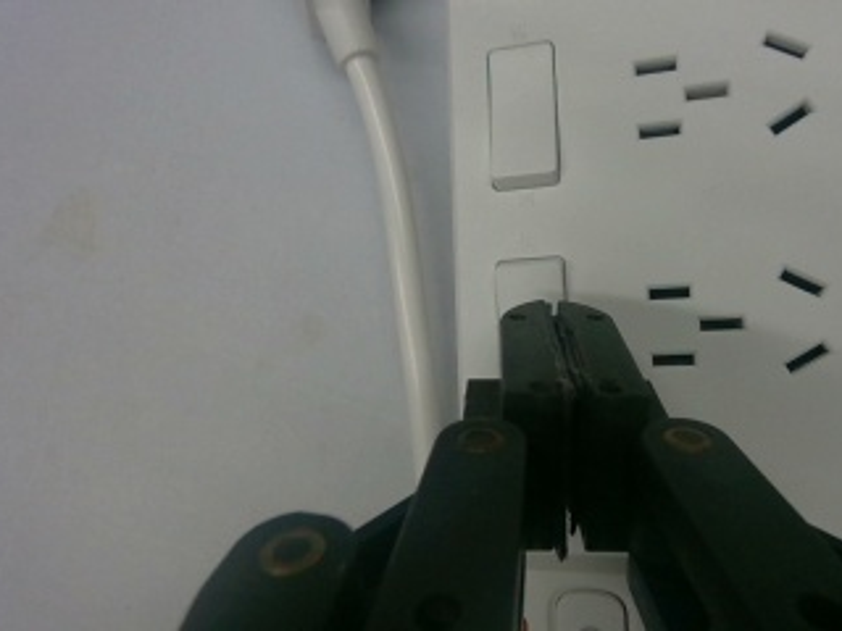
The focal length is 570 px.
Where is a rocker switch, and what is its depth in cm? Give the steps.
Position in the image: (532, 280)
Opposite edges: (496, 288), (564, 283)
Size in pixels = √((564 - 496)² + (288 - 283)²) = 68 px
Actual size ≈ 1.4 cm
Depth = focal length × actual size / size in pixels = 570 × 1.4 / 68 = 11.7 cm
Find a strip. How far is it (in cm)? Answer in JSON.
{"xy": [735, 198], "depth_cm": 10.7}
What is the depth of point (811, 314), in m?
0.103
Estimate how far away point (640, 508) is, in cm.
7.2
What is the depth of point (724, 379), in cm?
10.6
